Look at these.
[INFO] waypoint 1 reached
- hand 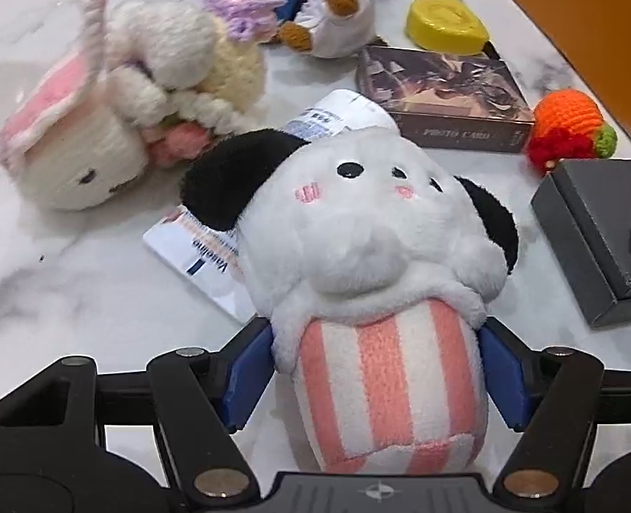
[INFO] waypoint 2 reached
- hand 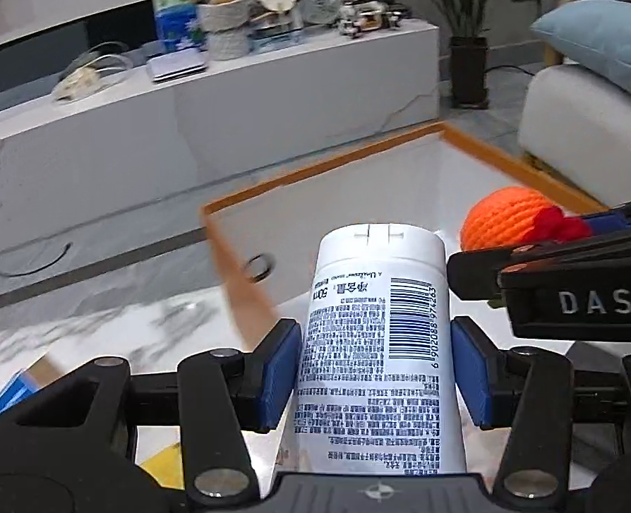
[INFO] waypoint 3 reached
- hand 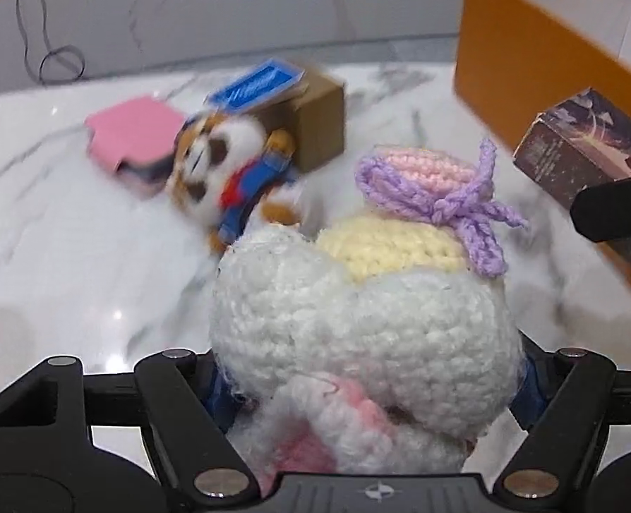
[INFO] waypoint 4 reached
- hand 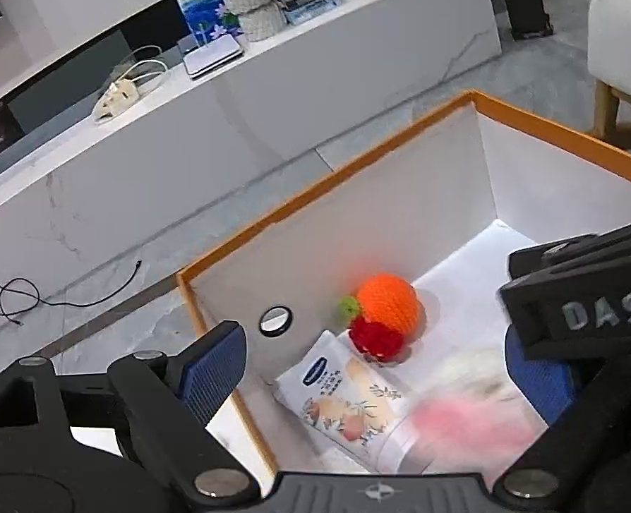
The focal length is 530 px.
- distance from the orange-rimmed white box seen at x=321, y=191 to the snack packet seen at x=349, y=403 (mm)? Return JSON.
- {"answer_mm": 125}
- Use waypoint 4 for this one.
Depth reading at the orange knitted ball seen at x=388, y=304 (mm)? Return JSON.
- {"answer_mm": 322}
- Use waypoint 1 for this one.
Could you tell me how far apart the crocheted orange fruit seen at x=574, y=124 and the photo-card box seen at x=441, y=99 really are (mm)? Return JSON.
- {"answer_mm": 64}
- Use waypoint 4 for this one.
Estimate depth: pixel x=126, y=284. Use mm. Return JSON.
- {"answer_mm": 1251}
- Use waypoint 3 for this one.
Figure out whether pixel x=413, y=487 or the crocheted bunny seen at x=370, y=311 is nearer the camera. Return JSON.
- {"answer": "pixel x=413, y=487"}
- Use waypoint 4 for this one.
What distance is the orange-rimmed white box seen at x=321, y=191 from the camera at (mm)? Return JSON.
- {"answer_mm": 300}
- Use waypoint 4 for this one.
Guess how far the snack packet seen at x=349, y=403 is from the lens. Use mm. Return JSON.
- {"answer_mm": 306}
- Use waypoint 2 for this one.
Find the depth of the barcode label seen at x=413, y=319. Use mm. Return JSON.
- {"answer_mm": 138}
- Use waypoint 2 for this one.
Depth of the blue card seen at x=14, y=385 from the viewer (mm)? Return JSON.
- {"answer_mm": 305}
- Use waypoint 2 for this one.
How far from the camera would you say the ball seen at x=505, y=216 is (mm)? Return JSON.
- {"answer_mm": 179}
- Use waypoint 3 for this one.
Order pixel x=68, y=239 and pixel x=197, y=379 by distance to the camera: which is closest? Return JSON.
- {"answer": "pixel x=197, y=379"}
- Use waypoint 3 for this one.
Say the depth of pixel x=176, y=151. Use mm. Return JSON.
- {"answer_mm": 325}
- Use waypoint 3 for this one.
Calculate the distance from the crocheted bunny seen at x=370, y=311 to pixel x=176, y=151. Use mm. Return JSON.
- {"answer_mm": 256}
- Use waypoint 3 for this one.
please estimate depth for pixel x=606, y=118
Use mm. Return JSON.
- {"answer_mm": 171}
